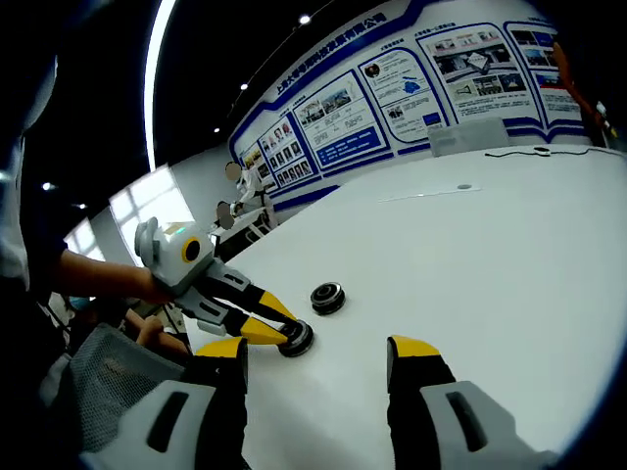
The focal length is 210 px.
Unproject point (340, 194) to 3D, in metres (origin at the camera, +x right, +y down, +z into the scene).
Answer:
(0.103, -0.216, 0.909)

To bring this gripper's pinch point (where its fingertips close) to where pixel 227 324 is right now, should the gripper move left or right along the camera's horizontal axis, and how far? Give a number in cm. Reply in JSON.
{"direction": "left", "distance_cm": 9.5}

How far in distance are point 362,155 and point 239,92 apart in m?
2.562

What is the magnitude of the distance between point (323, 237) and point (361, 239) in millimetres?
124

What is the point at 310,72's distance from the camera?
203.2 centimetres

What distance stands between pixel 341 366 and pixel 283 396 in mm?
63

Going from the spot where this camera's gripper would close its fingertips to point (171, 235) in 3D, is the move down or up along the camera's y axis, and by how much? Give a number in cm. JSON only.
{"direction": "up", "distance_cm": 6.9}

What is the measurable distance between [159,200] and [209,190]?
3.697 ft

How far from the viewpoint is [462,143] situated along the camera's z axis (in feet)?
2.460

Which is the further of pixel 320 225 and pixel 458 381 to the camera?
pixel 320 225

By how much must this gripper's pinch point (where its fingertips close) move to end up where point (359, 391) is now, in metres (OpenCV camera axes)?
(0.029, 0.058, 0.008)

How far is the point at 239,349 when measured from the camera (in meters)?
0.087

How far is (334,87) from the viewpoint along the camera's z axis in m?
1.995

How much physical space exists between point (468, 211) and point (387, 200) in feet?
0.895

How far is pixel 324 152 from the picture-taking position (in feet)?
8.885

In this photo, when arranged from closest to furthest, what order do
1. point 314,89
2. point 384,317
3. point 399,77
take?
point 384,317, point 399,77, point 314,89

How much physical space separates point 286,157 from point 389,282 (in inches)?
132.69

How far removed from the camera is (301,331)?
0.679 feet

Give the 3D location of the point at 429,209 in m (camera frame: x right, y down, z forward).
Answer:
(0.232, -0.069, 0.382)

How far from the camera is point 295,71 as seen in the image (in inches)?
83.87

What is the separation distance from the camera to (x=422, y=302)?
0.621 feet

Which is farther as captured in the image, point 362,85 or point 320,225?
point 362,85

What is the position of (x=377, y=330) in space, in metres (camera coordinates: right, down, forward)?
(0.059, 0.087, 0.187)

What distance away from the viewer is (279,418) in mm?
130

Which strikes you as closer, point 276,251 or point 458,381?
point 458,381

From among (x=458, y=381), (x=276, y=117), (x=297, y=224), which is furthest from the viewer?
(x=276, y=117)

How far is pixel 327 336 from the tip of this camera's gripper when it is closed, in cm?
9.3
